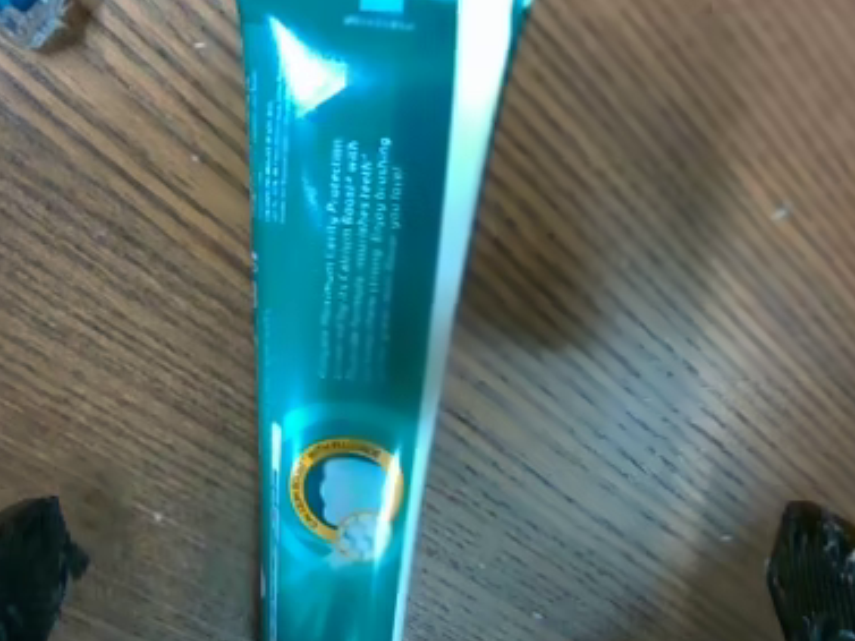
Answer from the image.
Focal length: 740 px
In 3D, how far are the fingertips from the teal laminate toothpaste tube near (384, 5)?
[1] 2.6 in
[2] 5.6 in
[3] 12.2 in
1
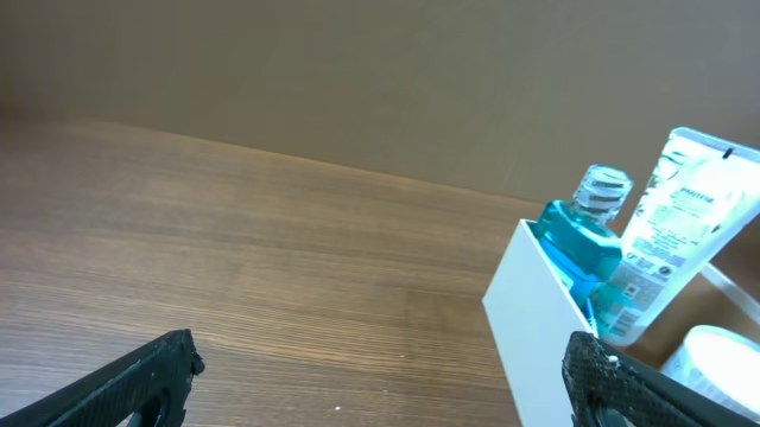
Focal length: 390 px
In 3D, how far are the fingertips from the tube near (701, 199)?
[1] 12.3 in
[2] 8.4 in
1
